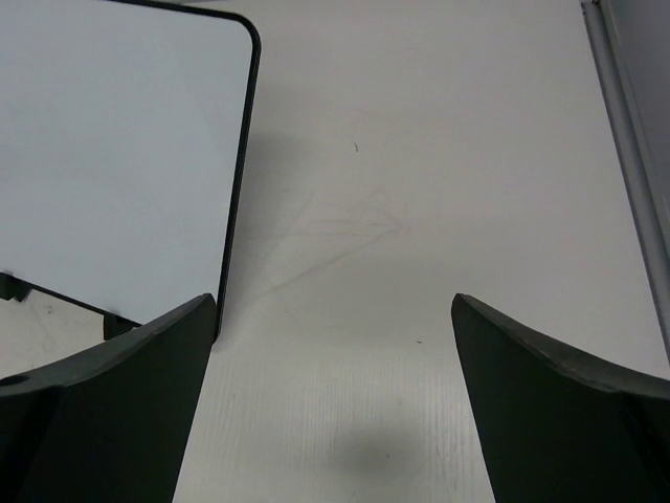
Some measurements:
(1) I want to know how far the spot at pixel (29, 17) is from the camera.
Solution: 39.4cm.
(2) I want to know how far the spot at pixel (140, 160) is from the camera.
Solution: 39.5cm.
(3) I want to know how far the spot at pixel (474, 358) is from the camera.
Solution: 12.8cm.
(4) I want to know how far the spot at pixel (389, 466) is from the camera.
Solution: 37.6cm.
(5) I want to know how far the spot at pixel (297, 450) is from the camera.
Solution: 38.7cm.
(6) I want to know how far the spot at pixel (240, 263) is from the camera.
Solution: 45.5cm.
